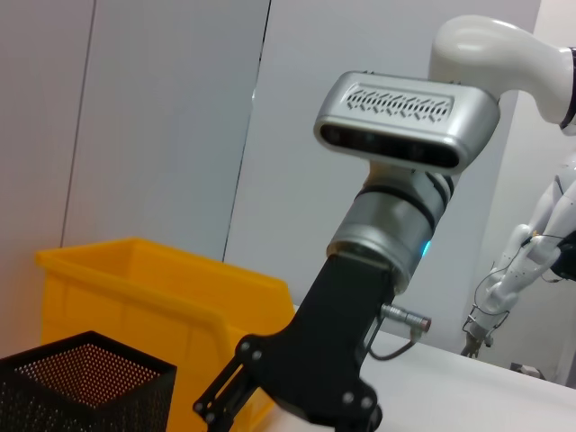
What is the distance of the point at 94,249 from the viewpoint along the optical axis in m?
0.539

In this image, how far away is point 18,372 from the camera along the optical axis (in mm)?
293

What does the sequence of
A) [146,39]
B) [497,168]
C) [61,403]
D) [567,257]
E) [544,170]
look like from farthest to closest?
1. [544,170]
2. [567,257]
3. [497,168]
4. [146,39]
5. [61,403]

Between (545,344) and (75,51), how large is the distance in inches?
94.69

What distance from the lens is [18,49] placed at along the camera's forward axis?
45.5 cm

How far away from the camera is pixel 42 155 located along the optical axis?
0.507 metres

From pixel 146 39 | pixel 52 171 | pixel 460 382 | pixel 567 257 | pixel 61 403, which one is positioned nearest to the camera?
pixel 61 403

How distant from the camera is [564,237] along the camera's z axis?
1870 mm

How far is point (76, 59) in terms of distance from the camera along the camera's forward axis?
519 millimetres

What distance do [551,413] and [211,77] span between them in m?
0.612

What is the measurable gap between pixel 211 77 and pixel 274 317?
0.379 metres

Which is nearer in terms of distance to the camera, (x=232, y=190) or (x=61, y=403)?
(x=61, y=403)

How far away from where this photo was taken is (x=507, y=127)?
0.812 meters

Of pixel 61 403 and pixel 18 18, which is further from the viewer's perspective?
pixel 18 18

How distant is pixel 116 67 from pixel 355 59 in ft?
1.362

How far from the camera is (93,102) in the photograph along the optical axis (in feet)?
1.813

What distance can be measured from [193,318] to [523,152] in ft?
7.377

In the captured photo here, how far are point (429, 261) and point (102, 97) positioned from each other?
0.541m

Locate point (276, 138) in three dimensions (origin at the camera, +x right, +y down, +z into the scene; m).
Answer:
(-0.009, -0.133, 0.906)

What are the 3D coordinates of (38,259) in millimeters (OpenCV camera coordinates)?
(-210, 36, 477)

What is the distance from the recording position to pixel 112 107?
0.581 m

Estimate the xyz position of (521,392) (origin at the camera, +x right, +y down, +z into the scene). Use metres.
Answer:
(0.309, 0.226, 0.714)

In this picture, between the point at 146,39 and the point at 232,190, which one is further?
the point at 232,190
